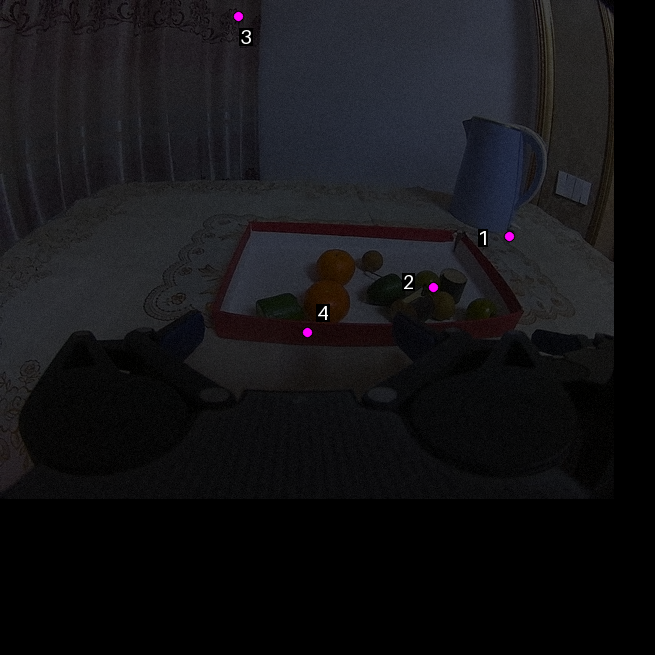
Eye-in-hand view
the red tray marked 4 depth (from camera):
231 mm
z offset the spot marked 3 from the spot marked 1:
498 mm
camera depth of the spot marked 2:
282 mm
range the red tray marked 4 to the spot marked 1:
506 mm
